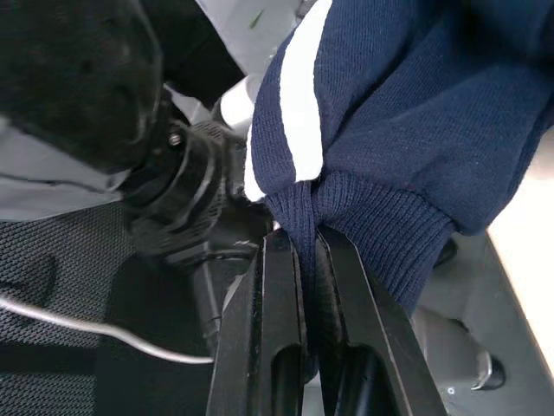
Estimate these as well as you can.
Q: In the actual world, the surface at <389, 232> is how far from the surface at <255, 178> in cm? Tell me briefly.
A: Around 4.0 cm.
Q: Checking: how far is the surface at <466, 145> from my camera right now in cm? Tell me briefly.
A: Depth: 9.3 cm.
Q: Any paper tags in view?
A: No
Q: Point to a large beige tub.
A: I don't see any large beige tub in this image.
